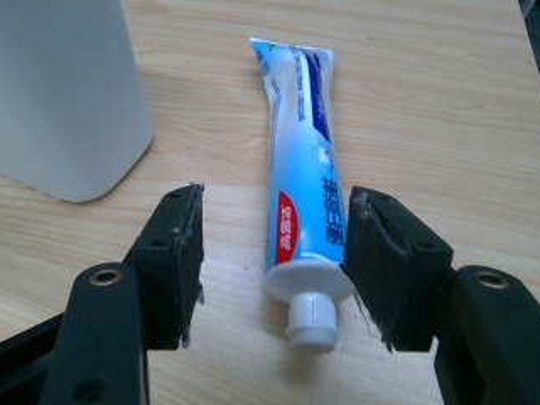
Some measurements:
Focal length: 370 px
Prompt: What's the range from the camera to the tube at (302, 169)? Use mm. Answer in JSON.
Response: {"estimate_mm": 158}

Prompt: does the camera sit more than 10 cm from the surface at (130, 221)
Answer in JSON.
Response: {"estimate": true}

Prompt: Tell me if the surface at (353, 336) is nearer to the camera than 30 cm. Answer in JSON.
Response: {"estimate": true}

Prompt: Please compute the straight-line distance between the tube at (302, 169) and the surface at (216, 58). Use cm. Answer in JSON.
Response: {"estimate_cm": 15.8}

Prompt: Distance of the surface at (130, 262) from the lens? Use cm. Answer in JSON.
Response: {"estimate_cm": 7.3}

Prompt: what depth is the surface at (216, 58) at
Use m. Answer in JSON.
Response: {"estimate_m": 0.272}

